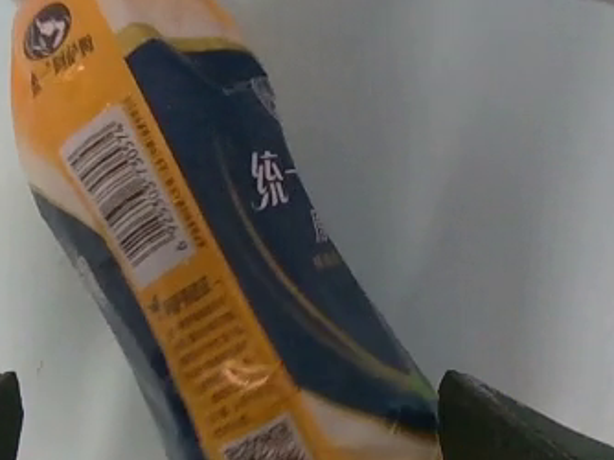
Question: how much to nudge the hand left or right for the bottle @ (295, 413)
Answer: In the left-right direction, the bottle @ (295, 413) is displaced from the claw by 13 mm right.

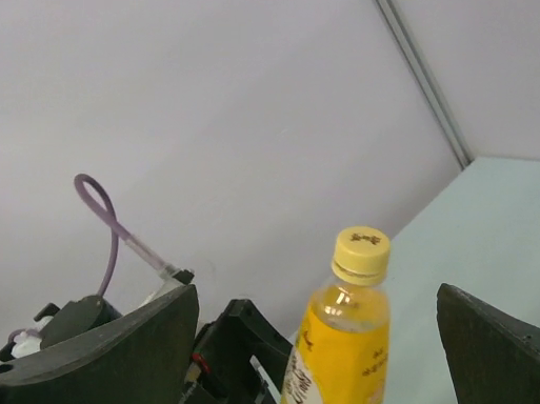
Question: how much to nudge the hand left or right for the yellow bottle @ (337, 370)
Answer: In the left-right direction, the yellow bottle @ (337, 370) is displaced from the claw by 12 mm right.

